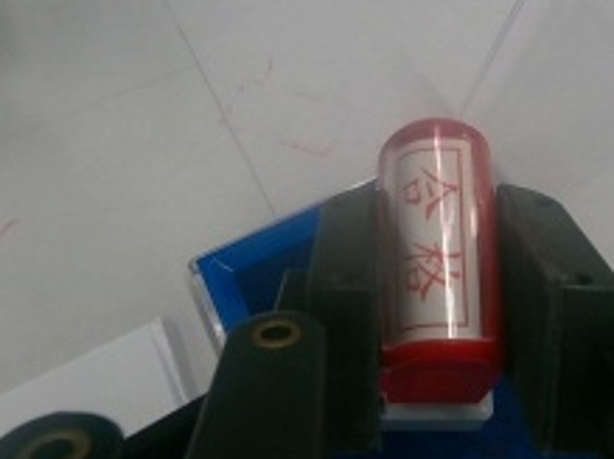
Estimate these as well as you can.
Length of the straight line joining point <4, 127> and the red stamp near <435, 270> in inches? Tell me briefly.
approx 7.7 inches
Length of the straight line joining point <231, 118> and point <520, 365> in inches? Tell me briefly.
approx 6.3 inches
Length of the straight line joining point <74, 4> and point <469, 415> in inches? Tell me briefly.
approx 9.4 inches
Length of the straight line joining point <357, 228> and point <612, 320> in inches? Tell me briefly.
approx 1.5 inches
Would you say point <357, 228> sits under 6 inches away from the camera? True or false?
true
